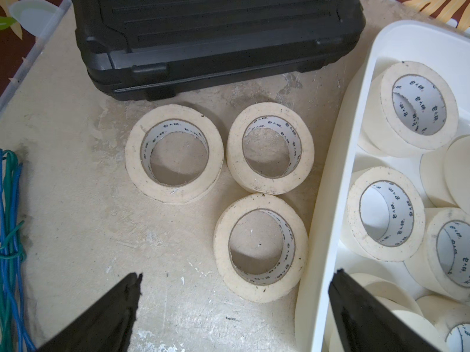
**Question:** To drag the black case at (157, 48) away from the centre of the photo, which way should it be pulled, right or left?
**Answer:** left

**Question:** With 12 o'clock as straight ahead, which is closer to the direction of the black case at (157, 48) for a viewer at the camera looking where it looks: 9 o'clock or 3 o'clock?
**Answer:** 9 o'clock

